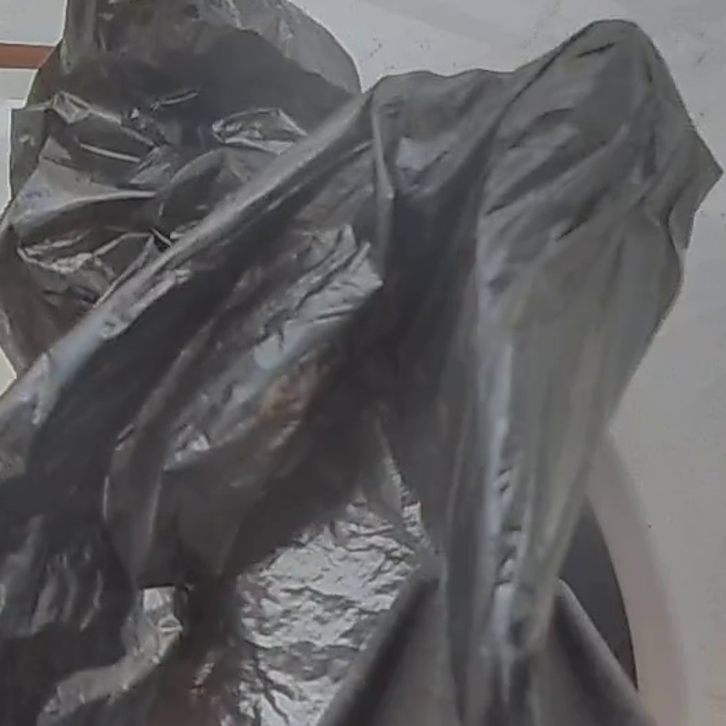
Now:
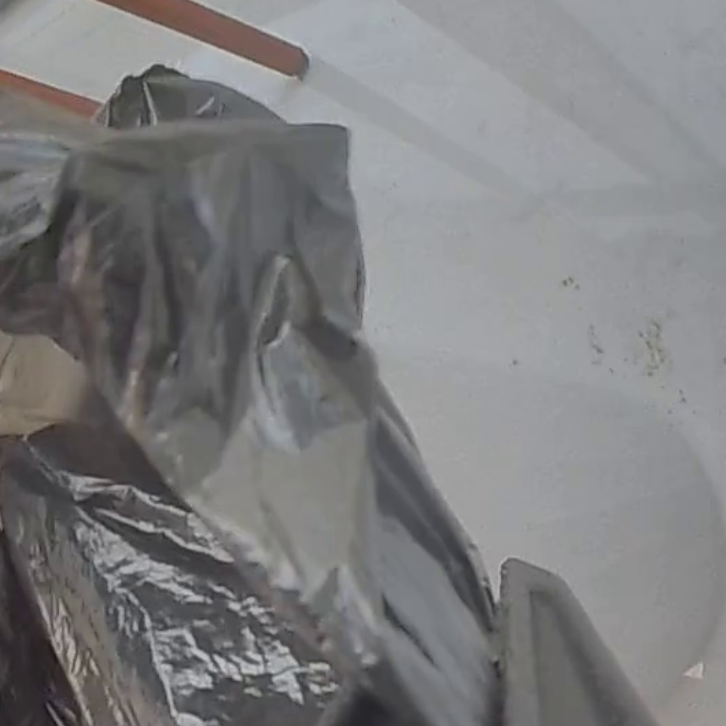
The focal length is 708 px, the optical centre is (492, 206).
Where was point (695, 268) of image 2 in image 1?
[721, 61]
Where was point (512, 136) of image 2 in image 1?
out of view
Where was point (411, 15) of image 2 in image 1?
out of view
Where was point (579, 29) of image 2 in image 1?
out of view
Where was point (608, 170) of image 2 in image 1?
out of view
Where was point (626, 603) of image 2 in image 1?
[716, 420]
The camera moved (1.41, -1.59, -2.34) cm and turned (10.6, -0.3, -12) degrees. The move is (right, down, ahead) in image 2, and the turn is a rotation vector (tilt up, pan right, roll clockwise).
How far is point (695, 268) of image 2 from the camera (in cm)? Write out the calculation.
In image 1: (721, 61)
Lens distortion: too large to triangulate
Depth by eye: about 36.1 cm
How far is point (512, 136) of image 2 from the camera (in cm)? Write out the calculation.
In image 1: out of view, so can't triangulate
Depth by eye: about 44.9 cm
